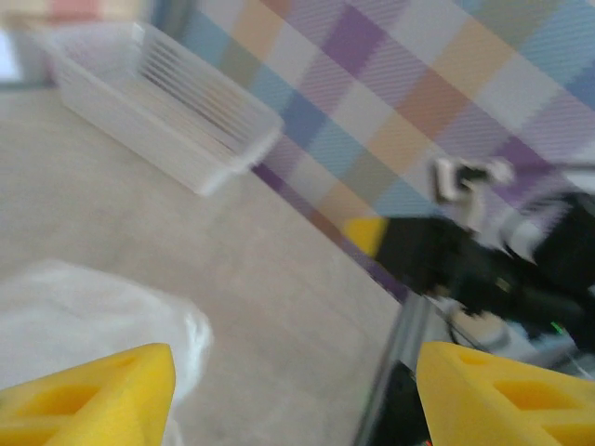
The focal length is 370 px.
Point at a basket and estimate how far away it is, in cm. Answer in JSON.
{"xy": [125, 76], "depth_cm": 70.6}
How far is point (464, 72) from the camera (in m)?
0.577
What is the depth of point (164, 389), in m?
0.088
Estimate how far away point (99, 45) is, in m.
0.612
